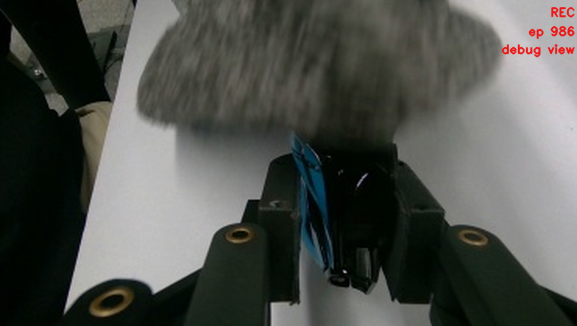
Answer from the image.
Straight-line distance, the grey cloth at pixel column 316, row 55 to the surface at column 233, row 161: 11.3 cm.
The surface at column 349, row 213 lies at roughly 7.9 cm from the camera.
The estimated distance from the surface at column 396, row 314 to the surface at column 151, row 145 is 13.1 cm.
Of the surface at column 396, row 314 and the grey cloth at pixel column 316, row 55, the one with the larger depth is the surface at column 396, row 314.
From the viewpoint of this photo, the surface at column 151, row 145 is 16.8 cm away.
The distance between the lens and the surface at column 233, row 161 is 15.8 cm.
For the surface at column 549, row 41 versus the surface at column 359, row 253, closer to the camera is the surface at column 359, row 253.
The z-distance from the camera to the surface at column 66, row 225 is 23.3 cm.
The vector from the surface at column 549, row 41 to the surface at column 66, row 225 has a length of 31.9 cm.
